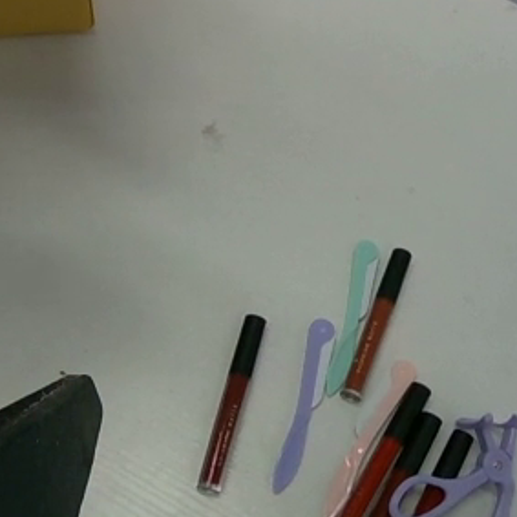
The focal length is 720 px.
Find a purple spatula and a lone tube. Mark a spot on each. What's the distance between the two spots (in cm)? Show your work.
Purple spatula: at (304, 406), depth ~ 41.1 cm
Lone tube: at (227, 406), depth ~ 39.8 cm
Offset in the image plane ~ 4.2 cm
Depth offset = 41.1 - 39.8 = 1.3 cm
Total distance = sqrt(offset in the image plane**2 + depth offset**2) = sqrt(4.2**2 + 1.3**2) = 4.4 cm
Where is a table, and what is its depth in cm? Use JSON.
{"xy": [2, 221], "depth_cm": 43.4}
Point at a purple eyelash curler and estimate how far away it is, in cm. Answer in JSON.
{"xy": [494, 474], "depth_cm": 39.6}
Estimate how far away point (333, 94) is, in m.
0.513
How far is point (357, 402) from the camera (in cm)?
41.8
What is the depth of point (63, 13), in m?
0.483
